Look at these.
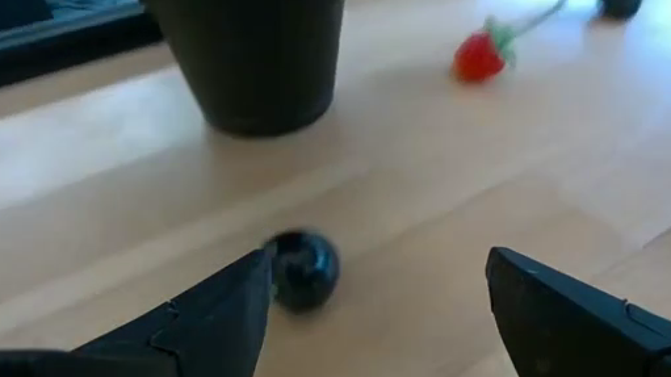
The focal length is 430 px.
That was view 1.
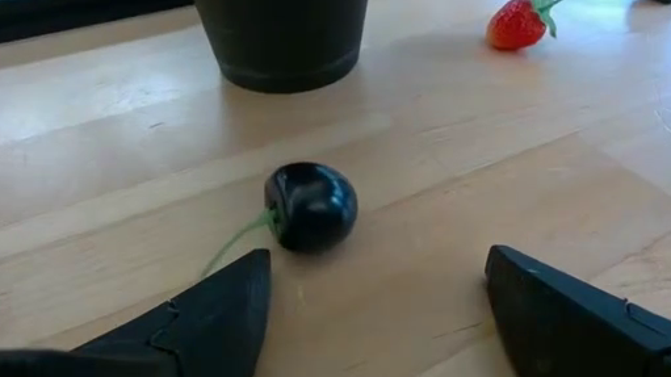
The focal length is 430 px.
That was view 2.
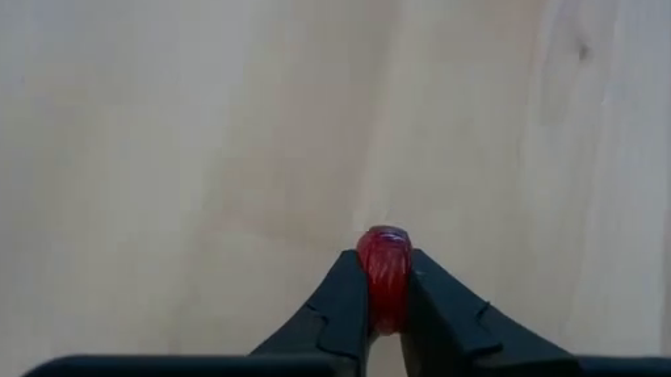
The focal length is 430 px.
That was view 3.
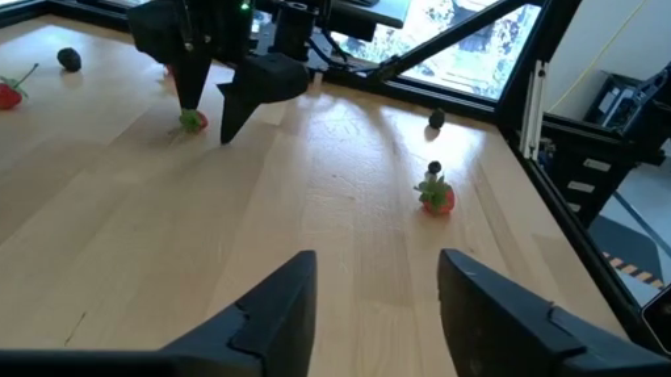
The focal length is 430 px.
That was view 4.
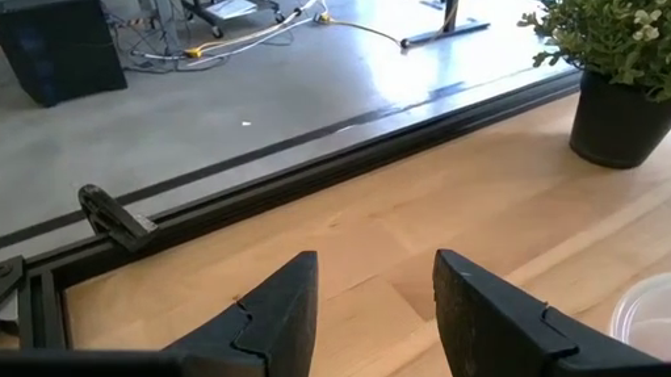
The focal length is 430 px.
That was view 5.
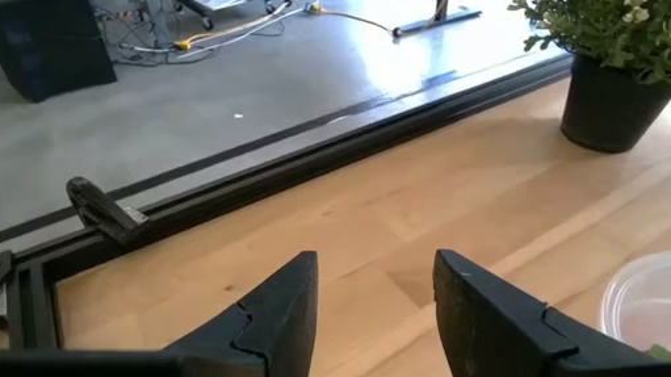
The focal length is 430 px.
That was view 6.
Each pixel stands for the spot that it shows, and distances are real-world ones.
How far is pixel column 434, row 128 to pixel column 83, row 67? Approximately 97.1 inches
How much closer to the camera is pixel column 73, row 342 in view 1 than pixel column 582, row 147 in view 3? 1.1 inches
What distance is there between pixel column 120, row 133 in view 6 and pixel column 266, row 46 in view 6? Approximately 45.3 inches
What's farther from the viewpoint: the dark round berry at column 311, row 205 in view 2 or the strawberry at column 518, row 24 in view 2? The strawberry
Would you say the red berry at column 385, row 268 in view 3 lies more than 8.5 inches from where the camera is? No
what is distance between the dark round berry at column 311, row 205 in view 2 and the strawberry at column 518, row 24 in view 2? Approximately 6.2 inches
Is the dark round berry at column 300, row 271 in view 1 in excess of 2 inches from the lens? Yes
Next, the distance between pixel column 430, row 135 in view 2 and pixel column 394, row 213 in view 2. Approximately 1.7 inches
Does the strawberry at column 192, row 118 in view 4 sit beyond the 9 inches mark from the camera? Yes
